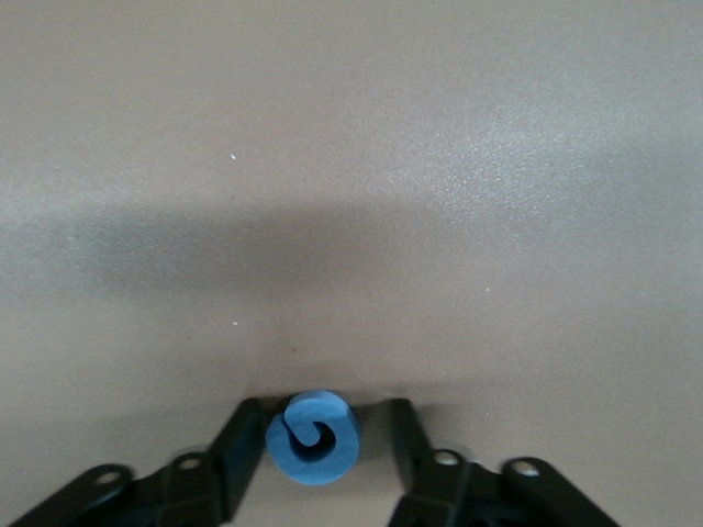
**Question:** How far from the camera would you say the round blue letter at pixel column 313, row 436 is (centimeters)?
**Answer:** Roughly 14.7cm

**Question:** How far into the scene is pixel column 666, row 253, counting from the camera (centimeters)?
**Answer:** Roughly 14.4cm

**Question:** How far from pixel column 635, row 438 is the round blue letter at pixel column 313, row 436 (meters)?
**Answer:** Roughly 0.116m

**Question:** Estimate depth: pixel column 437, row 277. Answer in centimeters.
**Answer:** Roughly 14.6cm

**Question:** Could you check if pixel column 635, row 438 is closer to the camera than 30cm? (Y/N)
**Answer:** Y

